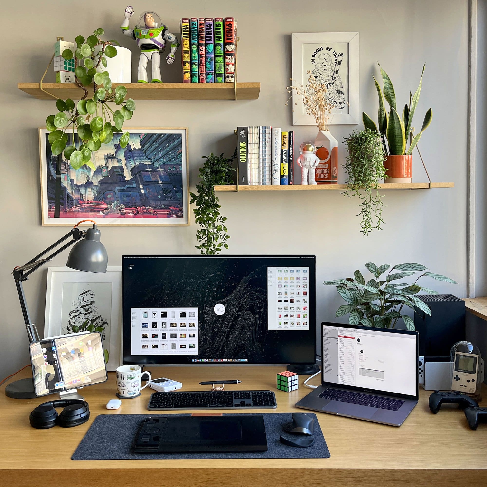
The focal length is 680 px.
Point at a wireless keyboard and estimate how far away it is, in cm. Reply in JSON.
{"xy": [213, 400], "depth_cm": 199.6}
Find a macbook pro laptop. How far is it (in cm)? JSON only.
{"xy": [366, 373], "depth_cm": 202.6}
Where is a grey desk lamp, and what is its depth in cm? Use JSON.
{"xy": [76, 260], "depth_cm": 205.1}
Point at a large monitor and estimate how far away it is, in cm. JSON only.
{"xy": [218, 309], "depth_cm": 215.6}
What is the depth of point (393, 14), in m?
2.311
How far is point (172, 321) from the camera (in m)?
2.158
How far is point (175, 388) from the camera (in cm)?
209.4
